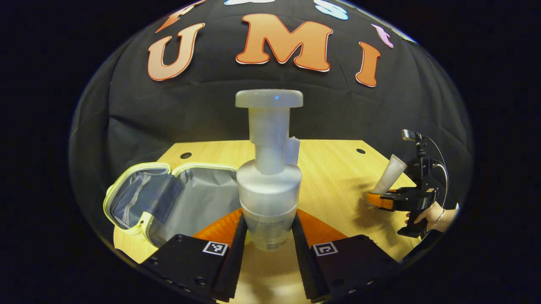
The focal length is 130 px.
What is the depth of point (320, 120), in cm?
60.9
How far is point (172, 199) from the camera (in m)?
0.269
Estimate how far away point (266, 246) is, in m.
0.118
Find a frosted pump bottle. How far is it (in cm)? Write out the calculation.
Pixel: (269, 175)
Opposite edges: (238, 169), (299, 169)
Size in pixels = 299 - 238 = 61 px
Real size ≈ 4.3 cm
Depth = focal length · real size / size in pixels = 130 · 4.3 / 61 = 9.2 cm
